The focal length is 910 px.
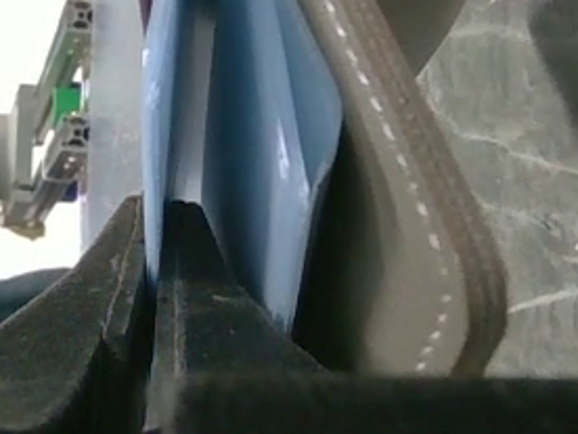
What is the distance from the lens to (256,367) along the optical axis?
81 mm

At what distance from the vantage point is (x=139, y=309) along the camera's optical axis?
10.0cm

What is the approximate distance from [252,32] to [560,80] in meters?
0.133

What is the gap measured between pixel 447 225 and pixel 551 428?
0.053 metres

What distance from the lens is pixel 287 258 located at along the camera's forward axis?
0.336 feet

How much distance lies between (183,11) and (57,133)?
79.7 cm

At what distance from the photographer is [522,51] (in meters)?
0.232

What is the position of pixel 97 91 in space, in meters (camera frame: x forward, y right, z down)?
(0.810, -0.176, -0.114)

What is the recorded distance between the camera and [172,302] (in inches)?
3.88

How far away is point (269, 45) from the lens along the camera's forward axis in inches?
4.05

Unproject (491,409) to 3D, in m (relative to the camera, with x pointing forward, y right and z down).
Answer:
(0.034, 0.007, 0.007)

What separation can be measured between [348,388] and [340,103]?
0.208 ft

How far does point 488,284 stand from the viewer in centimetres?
8.5

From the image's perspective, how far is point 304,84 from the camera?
3.88 inches

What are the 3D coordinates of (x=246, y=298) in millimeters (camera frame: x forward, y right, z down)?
(101, -5, 9)

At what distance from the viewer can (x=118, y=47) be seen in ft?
2.359
